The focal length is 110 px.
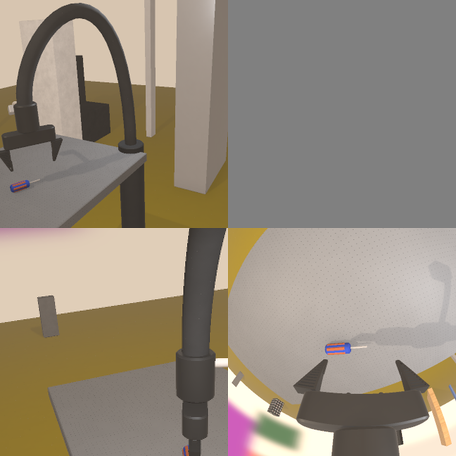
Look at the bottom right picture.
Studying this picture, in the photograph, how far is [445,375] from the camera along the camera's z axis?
1.275 meters

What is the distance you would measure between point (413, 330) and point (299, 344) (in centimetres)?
24.5

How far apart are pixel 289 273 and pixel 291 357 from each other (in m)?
0.198

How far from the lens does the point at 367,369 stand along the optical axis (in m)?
0.253

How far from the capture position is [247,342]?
0.857 feet

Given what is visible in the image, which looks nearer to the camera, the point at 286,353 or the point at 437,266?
the point at 437,266

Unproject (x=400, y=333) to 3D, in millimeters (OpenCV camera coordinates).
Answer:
(113, -16, 190)

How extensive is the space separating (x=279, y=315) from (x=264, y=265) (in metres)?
0.112

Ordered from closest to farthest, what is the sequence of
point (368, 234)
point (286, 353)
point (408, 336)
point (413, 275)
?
point (368, 234) < point (413, 275) < point (408, 336) < point (286, 353)

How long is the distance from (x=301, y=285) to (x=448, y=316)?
30.1cm

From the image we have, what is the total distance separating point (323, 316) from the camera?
0.191m

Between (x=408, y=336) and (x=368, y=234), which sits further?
(x=408, y=336)

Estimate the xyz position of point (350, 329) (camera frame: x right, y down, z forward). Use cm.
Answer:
(1.6, -2.2, 20.0)

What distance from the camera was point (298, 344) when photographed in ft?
0.770

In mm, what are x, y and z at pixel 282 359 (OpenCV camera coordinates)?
(-167, 49, 274)

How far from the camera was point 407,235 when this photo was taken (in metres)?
0.088

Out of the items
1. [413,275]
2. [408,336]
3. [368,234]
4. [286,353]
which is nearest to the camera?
[368,234]

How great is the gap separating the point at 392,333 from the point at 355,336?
7.1cm

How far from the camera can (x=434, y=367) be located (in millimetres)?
1175

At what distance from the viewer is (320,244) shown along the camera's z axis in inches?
4.73

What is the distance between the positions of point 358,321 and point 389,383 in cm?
21.3

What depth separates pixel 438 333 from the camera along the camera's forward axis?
17.4 cm
